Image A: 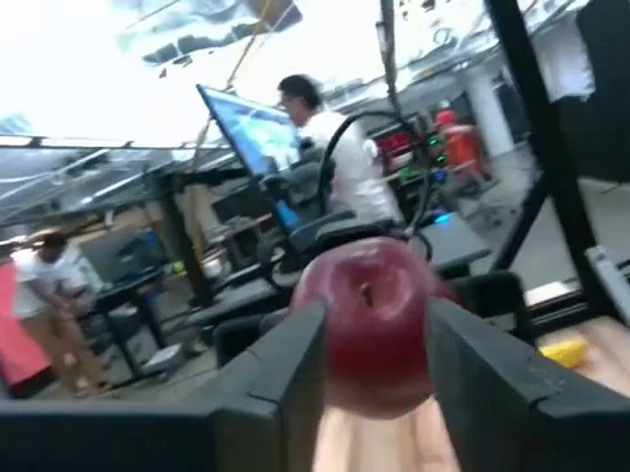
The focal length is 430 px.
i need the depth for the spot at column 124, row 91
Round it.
4.3 m.

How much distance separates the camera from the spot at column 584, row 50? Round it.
3.7 m.

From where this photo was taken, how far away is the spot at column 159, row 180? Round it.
1.1 m.

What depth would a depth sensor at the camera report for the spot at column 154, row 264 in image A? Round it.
4.3 m.

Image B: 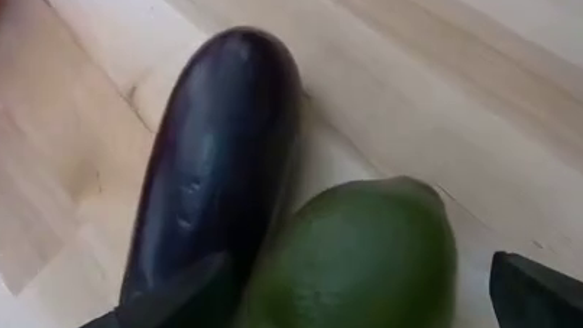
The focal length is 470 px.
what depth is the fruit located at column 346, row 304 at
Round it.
0.1 m.

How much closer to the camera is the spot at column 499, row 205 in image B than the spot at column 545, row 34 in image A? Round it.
3.9 m.

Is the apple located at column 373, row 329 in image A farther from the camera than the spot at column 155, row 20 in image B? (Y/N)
N.

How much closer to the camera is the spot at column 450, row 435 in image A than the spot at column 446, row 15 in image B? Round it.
0.1 m.

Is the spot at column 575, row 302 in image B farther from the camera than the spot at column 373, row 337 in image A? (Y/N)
N.

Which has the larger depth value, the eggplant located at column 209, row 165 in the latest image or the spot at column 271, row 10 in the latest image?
The spot at column 271, row 10 in the latest image.

